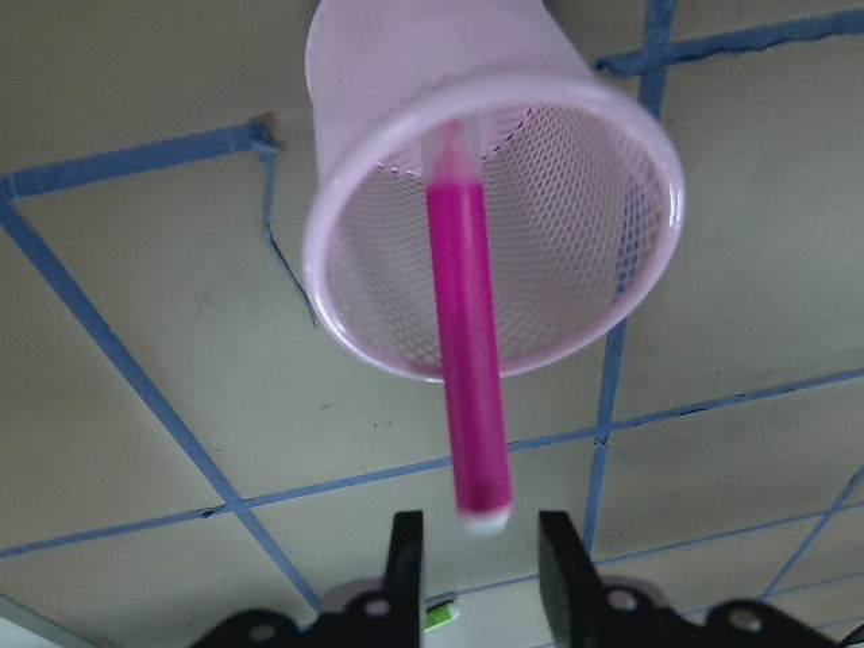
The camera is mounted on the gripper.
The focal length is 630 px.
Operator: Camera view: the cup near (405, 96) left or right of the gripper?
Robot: left
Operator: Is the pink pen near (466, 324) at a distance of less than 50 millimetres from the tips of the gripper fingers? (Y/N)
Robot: N
